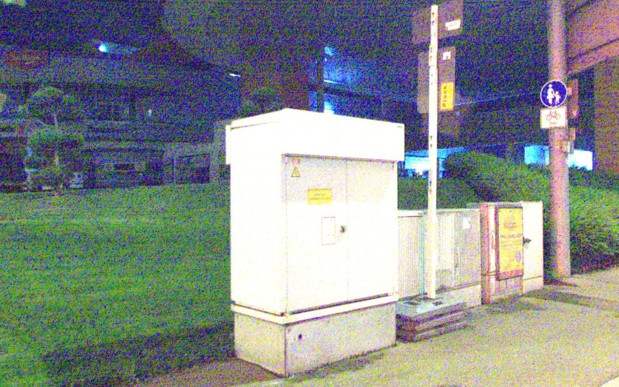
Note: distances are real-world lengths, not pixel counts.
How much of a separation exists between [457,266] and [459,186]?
8.78 meters

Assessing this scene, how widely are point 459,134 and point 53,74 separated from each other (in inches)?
1437

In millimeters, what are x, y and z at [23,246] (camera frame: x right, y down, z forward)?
(-3227, 570, 6258)

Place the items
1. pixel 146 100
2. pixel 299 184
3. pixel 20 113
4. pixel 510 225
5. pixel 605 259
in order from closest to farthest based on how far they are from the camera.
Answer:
pixel 299 184 < pixel 510 225 < pixel 605 259 < pixel 20 113 < pixel 146 100

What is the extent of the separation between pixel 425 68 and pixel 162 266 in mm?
3683

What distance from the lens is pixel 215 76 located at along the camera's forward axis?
178 feet

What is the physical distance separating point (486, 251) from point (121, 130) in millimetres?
47388

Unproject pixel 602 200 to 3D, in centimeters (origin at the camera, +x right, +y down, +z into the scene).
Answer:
(590, 12, 1062)

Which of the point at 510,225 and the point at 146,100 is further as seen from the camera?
the point at 146,100

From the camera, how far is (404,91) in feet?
178

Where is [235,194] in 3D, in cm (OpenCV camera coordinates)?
(-60, 0, 442)

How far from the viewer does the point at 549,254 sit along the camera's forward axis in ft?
29.0

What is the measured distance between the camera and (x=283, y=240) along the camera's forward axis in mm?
3967

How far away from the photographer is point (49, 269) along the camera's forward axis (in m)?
5.75

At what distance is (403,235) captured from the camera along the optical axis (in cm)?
539

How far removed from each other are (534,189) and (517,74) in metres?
38.6

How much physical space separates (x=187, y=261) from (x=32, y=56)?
48.9m

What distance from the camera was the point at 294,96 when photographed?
46.0m

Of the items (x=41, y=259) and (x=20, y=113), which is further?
(x=20, y=113)

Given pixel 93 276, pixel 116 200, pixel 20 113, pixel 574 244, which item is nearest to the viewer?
pixel 93 276

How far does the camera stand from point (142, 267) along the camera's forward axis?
20.6ft

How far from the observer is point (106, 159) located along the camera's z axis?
218ft

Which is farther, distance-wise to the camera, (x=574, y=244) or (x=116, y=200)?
(x=116, y=200)
